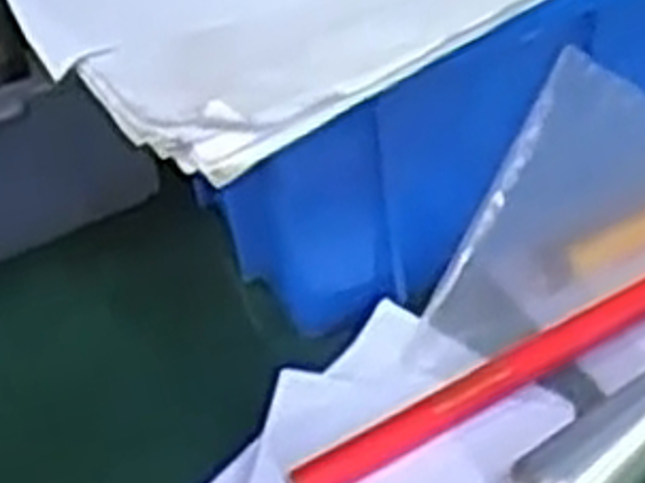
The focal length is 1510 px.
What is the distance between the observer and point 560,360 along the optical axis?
0.346 metres

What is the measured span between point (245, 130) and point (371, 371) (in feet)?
0.279

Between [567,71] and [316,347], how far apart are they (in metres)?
0.087

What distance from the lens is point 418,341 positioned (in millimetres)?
346

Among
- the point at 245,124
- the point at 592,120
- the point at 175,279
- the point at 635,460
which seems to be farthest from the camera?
the point at 175,279

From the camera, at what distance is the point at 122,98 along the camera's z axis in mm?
292

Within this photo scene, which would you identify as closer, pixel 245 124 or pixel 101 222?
pixel 245 124

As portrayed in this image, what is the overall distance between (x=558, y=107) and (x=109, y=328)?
0.125 metres

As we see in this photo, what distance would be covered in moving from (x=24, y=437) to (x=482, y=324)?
11.0 centimetres

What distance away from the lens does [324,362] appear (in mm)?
353

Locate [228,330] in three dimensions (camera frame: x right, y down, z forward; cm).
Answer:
(-2.2, 2.1, 36.7)

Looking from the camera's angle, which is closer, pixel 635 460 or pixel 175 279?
pixel 635 460

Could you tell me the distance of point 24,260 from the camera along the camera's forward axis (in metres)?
0.401

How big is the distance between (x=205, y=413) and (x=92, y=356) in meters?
0.041

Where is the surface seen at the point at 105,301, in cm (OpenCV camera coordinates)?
(-5.4, 1.5, 38.7)

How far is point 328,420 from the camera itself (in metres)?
0.340

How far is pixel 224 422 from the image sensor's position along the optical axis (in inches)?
13.63

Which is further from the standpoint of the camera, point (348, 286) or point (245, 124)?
point (348, 286)

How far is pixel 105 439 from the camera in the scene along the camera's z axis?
353 mm

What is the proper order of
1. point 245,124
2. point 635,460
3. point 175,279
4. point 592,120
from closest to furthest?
point 245,124 → point 635,460 → point 592,120 → point 175,279

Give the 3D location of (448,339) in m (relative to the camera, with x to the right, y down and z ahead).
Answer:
(0.029, 0.023, 0.349)

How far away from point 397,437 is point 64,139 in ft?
0.361

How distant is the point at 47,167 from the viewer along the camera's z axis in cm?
37.8
